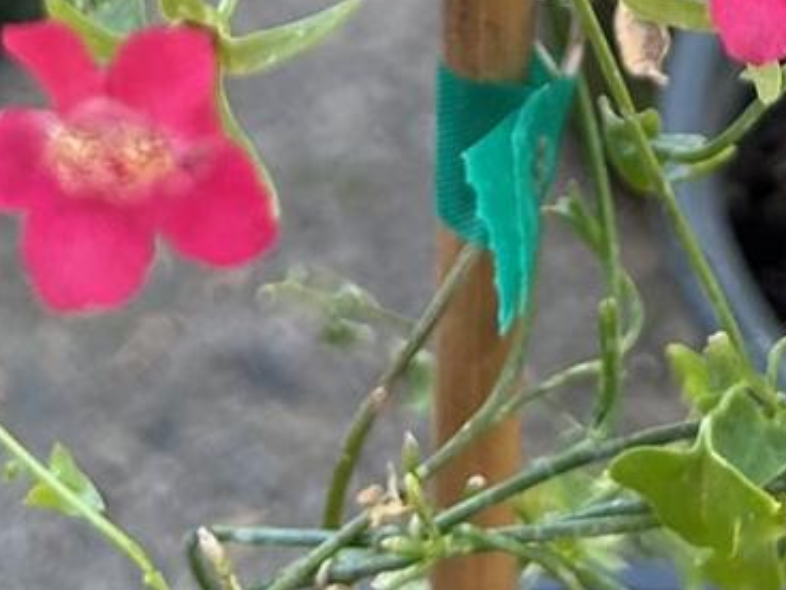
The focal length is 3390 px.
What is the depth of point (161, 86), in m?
0.290
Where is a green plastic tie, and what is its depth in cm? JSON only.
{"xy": [500, 169], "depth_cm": 35.2}
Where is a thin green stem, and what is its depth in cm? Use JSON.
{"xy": [618, 84], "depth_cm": 32.9}
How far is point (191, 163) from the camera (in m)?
0.290
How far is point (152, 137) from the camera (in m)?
0.290
